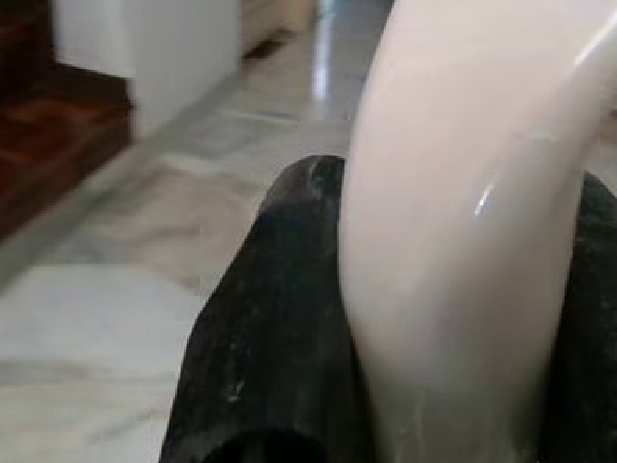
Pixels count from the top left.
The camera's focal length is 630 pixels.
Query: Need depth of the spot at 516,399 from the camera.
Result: 62 mm
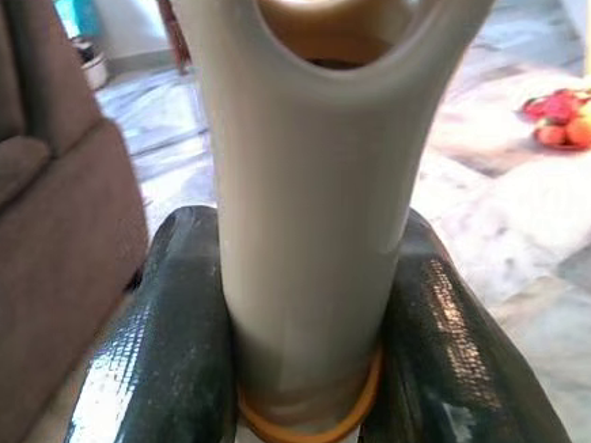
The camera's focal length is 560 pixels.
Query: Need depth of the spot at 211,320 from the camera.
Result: 64 mm
